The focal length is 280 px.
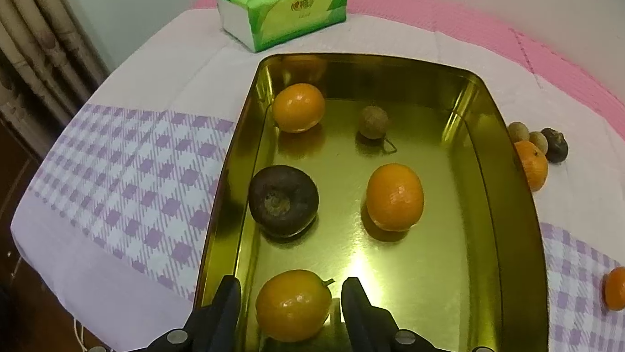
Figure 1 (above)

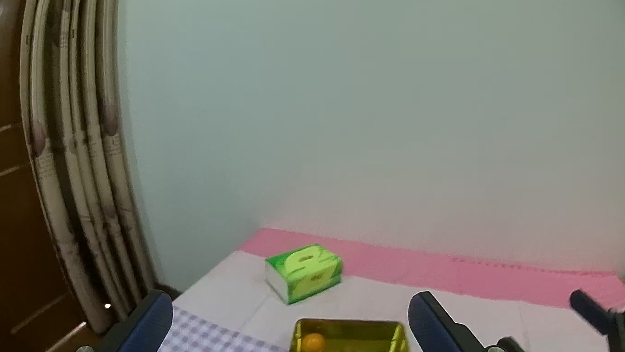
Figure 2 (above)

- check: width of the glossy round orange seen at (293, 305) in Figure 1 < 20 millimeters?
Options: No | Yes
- No
